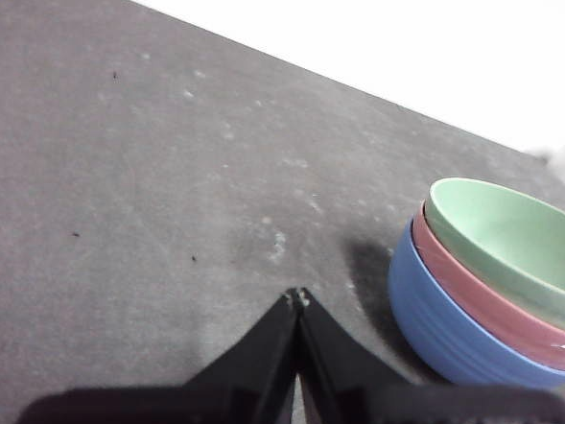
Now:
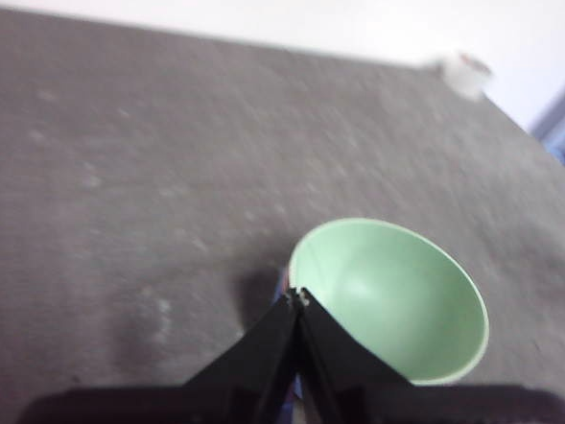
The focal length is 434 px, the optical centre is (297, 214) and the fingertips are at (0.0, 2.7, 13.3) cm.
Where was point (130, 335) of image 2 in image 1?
[247, 246]
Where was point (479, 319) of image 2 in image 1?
out of view
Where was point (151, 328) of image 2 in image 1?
[266, 248]
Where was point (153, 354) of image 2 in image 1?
[266, 267]
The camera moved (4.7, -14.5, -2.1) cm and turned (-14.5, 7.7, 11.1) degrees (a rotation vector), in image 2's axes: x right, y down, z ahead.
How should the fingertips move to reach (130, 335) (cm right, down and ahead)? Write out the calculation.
Same point in image 1: (247, 246)
Lens distortion: small
Without the rotation = (247, 246) rotated by (14.5, -7.7, -11.1) degrees = (182, 151)
Parallax in y = 151 - 335 = -184 px
Pixels from centre = 151 - 214 = -63 px
Depth = (focal length * move down - pixels from centre * move ahead) / parallax = (434 * (-14.5) - (-63) * (-2.1)) / (-184) = (-6293 - 132.3) / (-184) = -6425.3 / (-184) = 34.9 cm
Right of the camera ≈ -13.2 cm
Down from the camera ≈ 9.6 cm
From the fingertips = (right, down, depth) - fingertips = (-13.2, 9.6, 34.9) - (0.0, 2.7, 13.3) = (-13.2, 6.9, 21.6) cm
Between the fingers? no
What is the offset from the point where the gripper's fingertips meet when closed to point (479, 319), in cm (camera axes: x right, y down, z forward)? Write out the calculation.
Same point in image 1: out of view, so can't triangulate
Depth ≈ 33.0 cm
Right of the camera = (x - centre x) * depth / focal length = (479 - 297) * 33.0 / 434 = 13.8 cm
Down from the camera = (y - centre y) * depth / focal length = (319 - 214) * 33.0 / 434 = 8.0 cm
From the fingertips = (right, down, depth) - fingertips = (13.8, 8.0, 33.0) - (0.0, 2.7, 13.3) = (13.8, 5.3, 19.7) cm
Between the fingers? no
